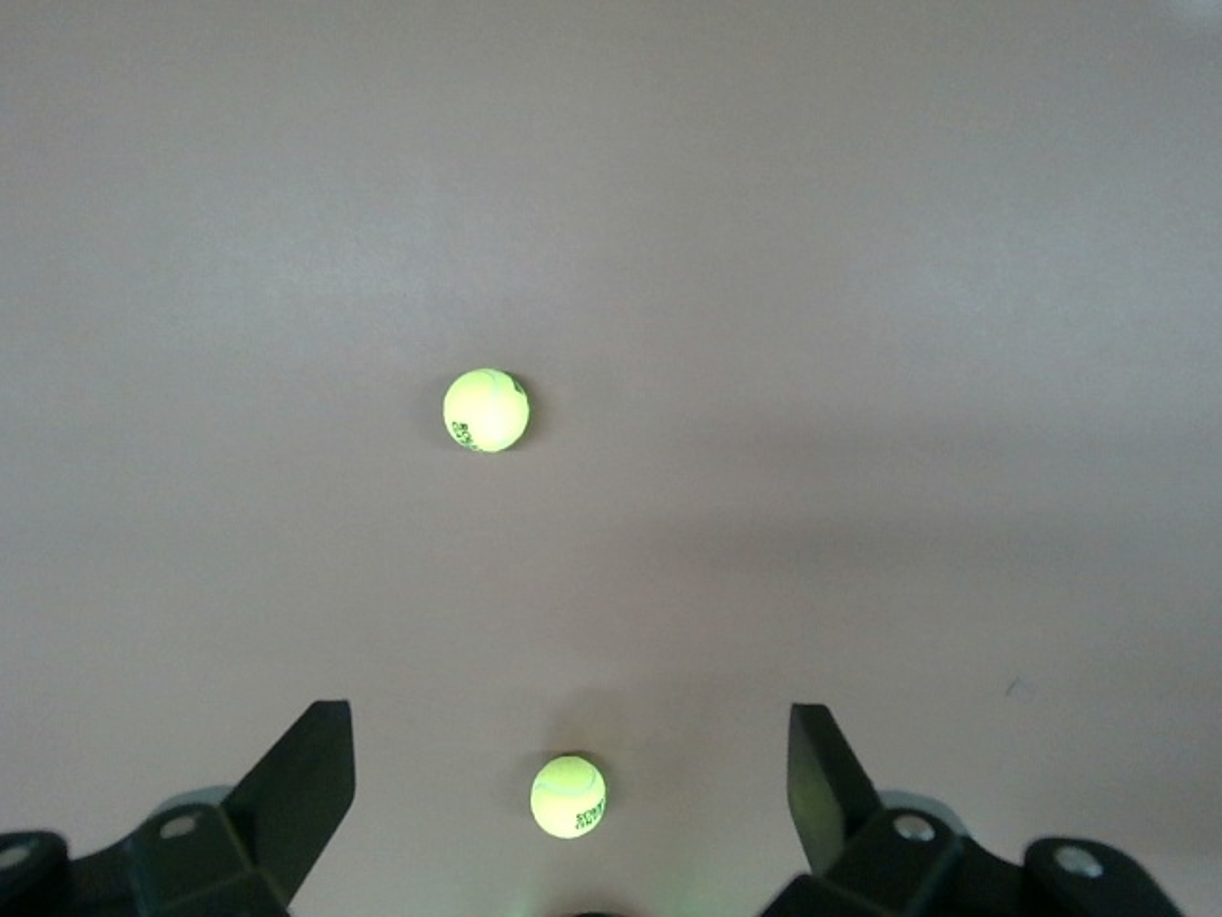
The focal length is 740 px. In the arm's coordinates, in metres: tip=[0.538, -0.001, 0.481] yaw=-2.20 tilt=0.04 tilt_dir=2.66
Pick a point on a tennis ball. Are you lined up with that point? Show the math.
Tennis ball: at (485, 409)
Spot straight below the gripper: (602, 465)
Gap right in the picture ≈ -0.089 m
Gap up in the picture ≈ 0.053 m
Picture right, in the arm's axes = (cos(yaw), sin(yaw)) = (cos(-2.20), sin(-2.20)) = (-0.589, -0.808)
Picture up, in the arm's axes = (-sin(yaw), cos(yaw)) = (0.808, -0.589)
Move = gap right × picture right + gap up × picture up = -0.089 × (-0.589, -0.808) + 0.053 × (0.808, -0.589) = (0.095, 0.041) m
Goal = tip + move = (0.538, -0.001) + (0.095, 0.041) = (0.633, 0.040) m
Length of the move = √(0.095² + 0.041²) = 0.103 m
Lined up (within 0.02 m)? 0.103 ≥ 0.02, so no
